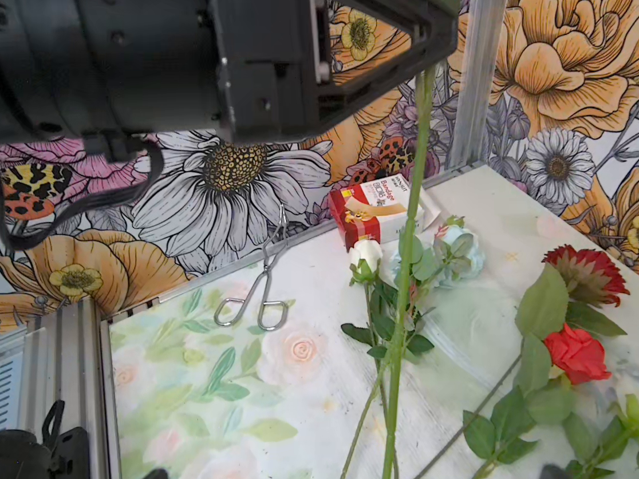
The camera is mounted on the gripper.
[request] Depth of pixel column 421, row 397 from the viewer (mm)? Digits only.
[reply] 431
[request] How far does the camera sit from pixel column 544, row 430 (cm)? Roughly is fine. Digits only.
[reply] 39
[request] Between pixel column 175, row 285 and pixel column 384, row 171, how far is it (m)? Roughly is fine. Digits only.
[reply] 0.41
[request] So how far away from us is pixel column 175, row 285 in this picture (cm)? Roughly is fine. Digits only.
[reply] 66
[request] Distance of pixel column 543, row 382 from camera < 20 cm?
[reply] no
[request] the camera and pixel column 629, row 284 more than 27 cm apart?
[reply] yes
